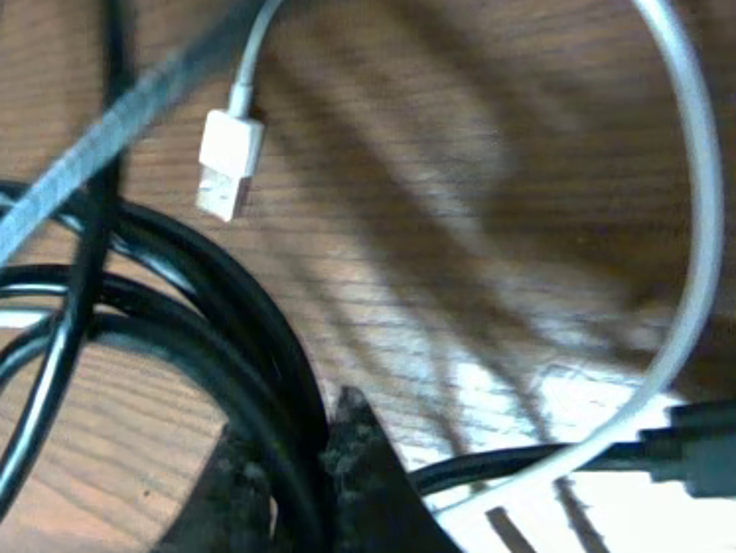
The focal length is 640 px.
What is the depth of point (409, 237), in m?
0.138
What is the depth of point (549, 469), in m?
0.123
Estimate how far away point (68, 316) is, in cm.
9.9
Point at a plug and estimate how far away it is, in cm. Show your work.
Location: (233, 135)
Opposite edges: (215, 216), (237, 117)
Size in pixels = sqrt((237 - 215)^2 + (216 - 117)^2) = 101 px
Physical size: about 2.7 cm
Depth = focal length * physical size / size in pixels = 640 * 2.7 / 101 = 17.1 cm
